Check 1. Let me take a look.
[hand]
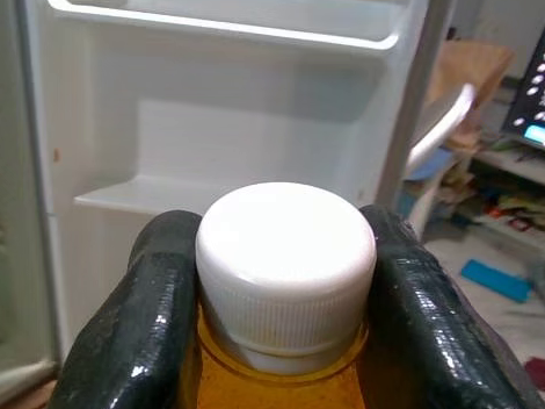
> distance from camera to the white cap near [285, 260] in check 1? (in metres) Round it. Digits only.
0.07
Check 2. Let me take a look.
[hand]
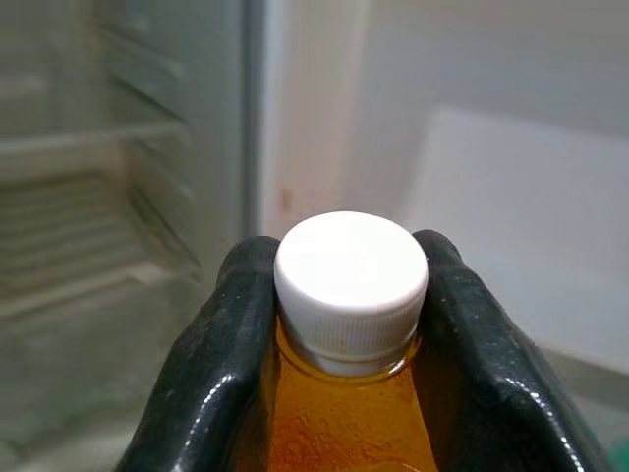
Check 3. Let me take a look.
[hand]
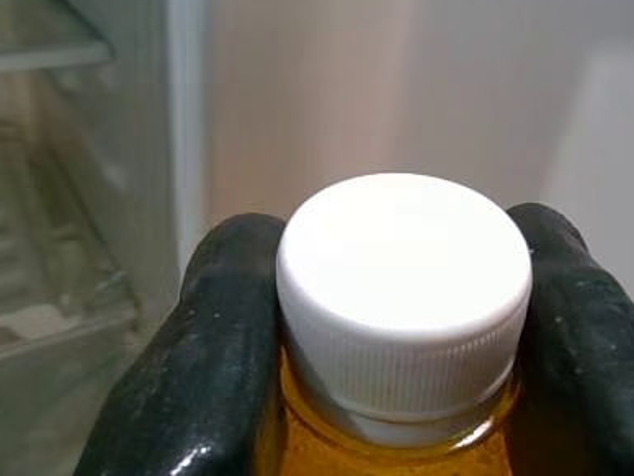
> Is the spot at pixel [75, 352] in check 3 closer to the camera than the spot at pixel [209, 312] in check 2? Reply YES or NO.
NO
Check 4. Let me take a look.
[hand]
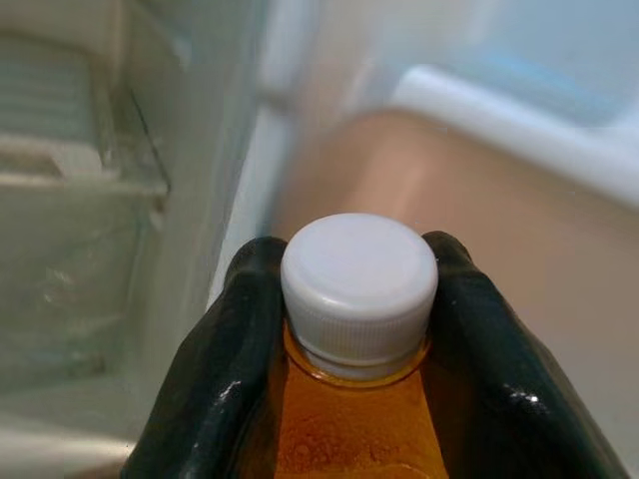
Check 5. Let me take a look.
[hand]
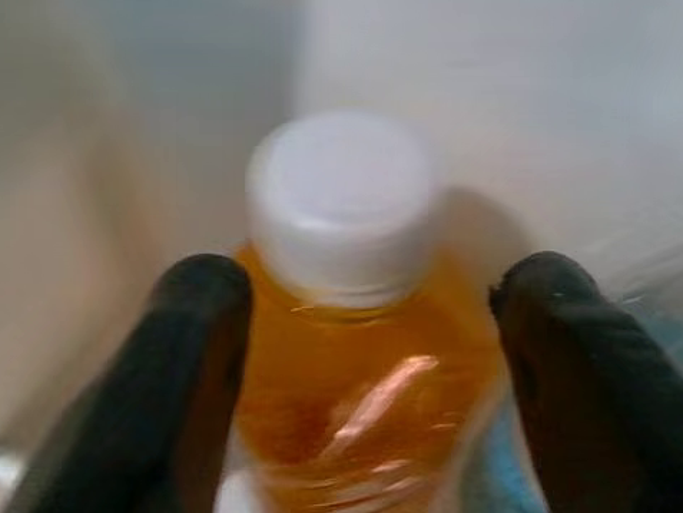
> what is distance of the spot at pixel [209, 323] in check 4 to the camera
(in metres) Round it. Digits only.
0.06
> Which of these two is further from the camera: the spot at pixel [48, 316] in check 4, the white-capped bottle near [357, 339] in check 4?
spot at pixel [48, 316] in check 4
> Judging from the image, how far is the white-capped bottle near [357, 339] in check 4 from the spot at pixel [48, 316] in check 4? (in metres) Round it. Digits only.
0.36
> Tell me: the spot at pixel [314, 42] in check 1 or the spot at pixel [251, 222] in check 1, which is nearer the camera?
spot at pixel [251, 222] in check 1
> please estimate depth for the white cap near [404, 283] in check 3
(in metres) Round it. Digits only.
0.07
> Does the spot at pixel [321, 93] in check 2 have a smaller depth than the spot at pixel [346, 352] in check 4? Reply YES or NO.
NO
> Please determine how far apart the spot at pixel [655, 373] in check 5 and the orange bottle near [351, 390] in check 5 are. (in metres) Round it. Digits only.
0.06
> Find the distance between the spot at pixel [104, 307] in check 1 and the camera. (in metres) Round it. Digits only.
0.06
